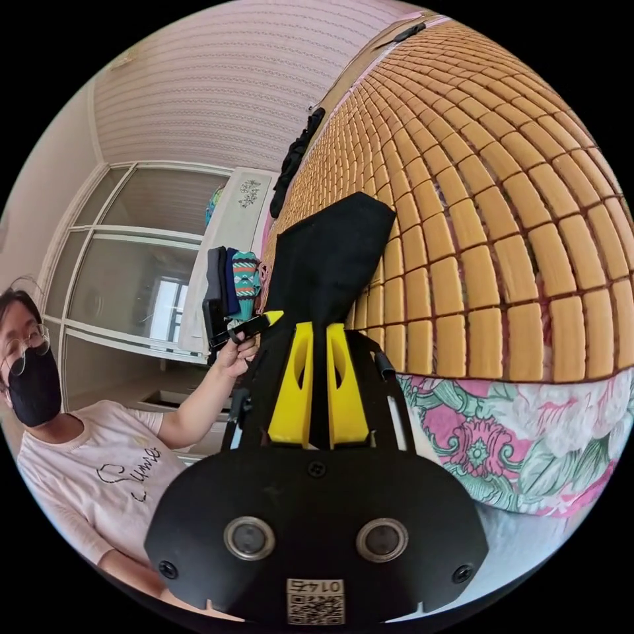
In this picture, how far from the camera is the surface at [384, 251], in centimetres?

18.2

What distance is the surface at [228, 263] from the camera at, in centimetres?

82.1

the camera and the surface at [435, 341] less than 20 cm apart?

Yes

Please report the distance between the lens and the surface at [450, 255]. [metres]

0.114

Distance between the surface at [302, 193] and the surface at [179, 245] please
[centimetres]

154.0

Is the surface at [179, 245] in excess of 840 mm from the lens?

Yes

